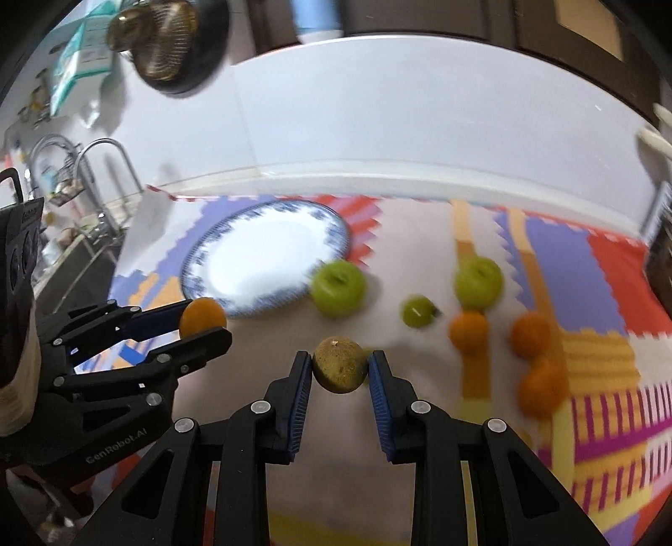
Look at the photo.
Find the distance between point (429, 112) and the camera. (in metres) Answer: Roughly 0.258 m from the viewpoint.
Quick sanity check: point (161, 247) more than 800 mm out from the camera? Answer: No
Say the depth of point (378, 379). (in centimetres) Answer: Roughly 9.7 cm.
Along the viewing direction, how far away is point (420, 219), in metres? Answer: Point (420, 219) sits about 0.320 m away.
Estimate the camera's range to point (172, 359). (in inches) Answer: Around 4.0 in.
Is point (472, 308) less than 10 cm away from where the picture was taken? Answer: No
